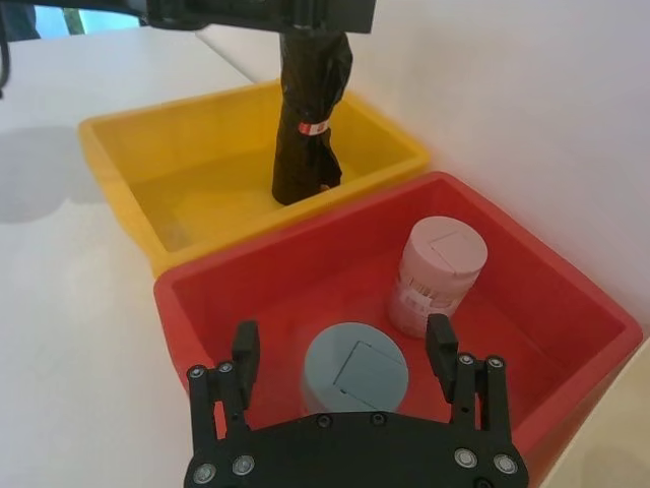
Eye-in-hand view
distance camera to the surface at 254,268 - 26.2 cm
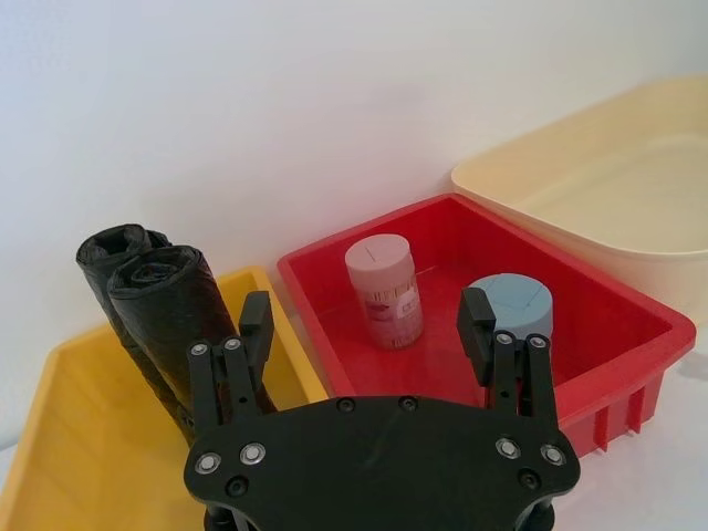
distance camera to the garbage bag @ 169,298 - 18.9 cm
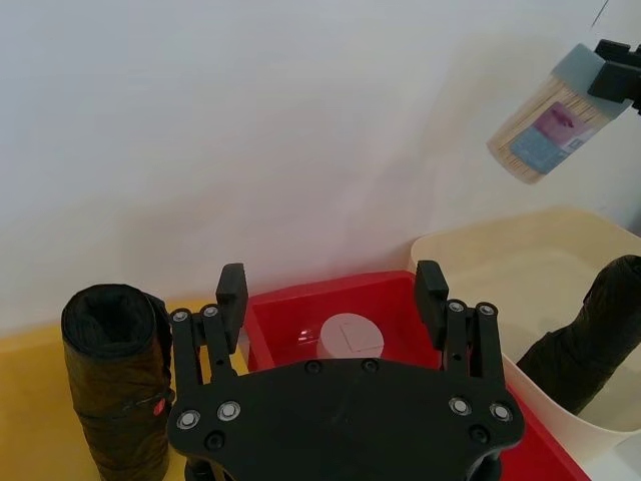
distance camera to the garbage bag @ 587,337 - 31.2 cm
